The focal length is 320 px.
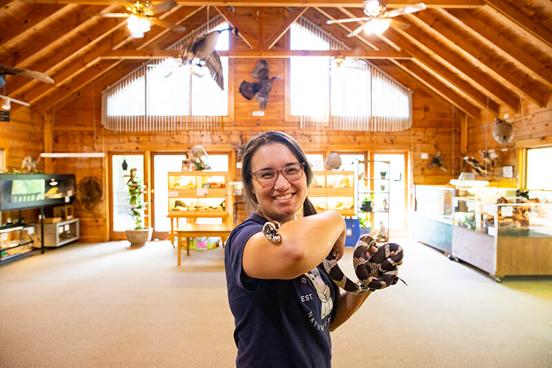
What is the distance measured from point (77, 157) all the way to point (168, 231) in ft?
9.51

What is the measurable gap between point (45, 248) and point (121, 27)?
17.5ft

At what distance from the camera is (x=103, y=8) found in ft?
19.7

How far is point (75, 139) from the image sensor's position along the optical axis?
27.8ft

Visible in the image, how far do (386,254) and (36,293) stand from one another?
551 cm

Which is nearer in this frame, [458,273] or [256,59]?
[458,273]

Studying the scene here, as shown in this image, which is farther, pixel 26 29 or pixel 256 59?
pixel 256 59

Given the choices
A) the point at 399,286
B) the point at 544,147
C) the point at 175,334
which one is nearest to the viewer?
the point at 175,334

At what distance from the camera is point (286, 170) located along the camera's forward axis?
882 mm

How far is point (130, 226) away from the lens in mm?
8742

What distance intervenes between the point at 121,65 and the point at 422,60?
7.47m

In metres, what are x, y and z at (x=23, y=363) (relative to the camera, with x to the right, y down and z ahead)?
(-2.35, 1.67, 2.98)

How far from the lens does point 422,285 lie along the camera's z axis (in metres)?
5.04

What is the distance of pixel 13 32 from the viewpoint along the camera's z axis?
5297 mm

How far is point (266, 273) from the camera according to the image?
704 millimetres

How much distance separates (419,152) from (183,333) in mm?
7535

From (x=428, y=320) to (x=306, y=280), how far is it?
3589 mm

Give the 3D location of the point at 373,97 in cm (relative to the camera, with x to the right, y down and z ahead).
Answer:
(262, -233, 860)

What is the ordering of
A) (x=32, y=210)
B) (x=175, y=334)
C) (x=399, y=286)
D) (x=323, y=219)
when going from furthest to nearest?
(x=32, y=210) > (x=399, y=286) > (x=175, y=334) > (x=323, y=219)

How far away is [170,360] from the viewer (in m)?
3.02

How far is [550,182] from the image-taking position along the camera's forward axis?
597 centimetres

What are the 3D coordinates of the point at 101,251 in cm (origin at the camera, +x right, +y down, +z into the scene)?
(-404, 156, 741)

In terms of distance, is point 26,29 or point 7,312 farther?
point 26,29
